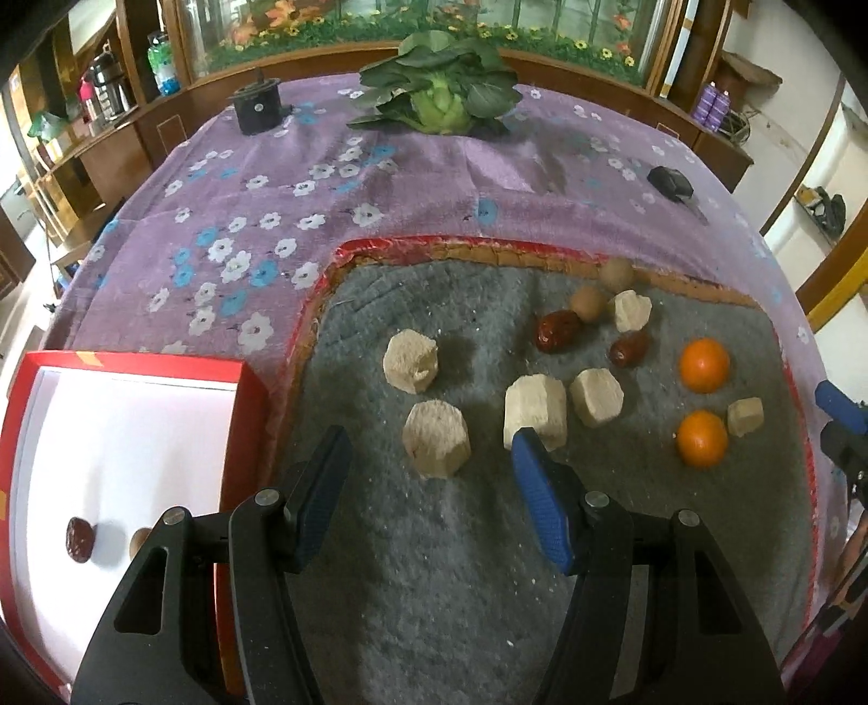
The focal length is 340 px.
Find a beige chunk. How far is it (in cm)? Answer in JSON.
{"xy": [437, 450], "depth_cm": 12.2}
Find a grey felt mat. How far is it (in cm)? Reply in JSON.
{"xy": [434, 586], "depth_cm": 11.0}
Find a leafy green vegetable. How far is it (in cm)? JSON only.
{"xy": [440, 93], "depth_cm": 24.5}
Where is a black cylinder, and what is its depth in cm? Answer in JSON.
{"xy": [258, 109], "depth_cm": 27.9}
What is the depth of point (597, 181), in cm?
27.6
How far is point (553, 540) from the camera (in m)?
0.071
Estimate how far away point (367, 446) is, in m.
0.139
